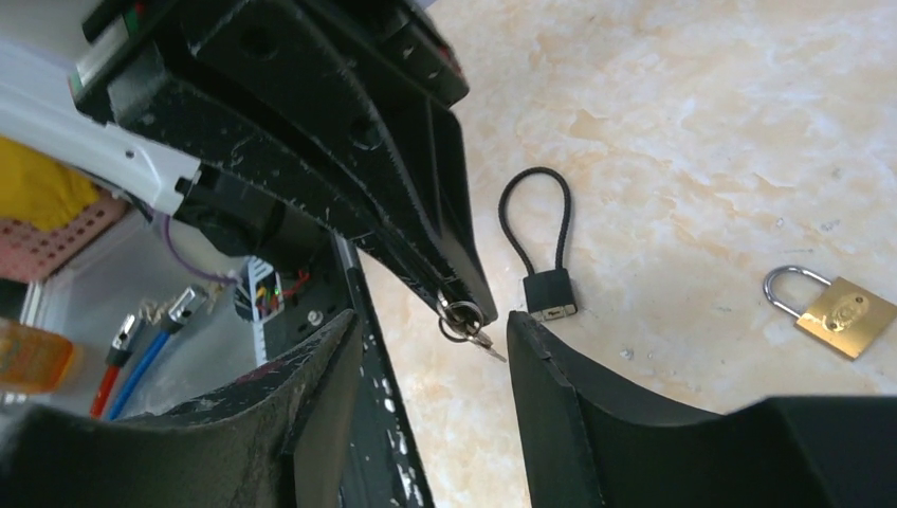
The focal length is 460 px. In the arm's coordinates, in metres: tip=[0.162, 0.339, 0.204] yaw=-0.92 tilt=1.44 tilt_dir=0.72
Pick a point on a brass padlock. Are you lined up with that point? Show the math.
Brass padlock: pixel (848, 316)
Going straight down, the gripper lands at: (450, 331)
Offset right in the picture ≈ 0.163 m
Offset up in the picture ≈ 0.041 m
Picture right, in the arm's axes = (cos(yaw), sin(yaw)) = (cos(-0.92), sin(-0.92)) = (0.606, -0.796)
Picture up, in the arm's axes = (-sin(yaw), cos(yaw)) = (0.796, 0.606)
Move = offset right * picture right + offset up * picture up = 0.163 * (0.606, -0.796) + 0.041 * (0.796, 0.606) = (0.131, -0.105) m
Goal = tip + move = (0.162, 0.339) + (0.131, -0.105) = (0.293, 0.234) m
Distance to move = sqrt(0.131^2 + (-0.105)^2) = 0.168 m
Lined up (within 0.02 m)? 0.168 >= 0.02, so no
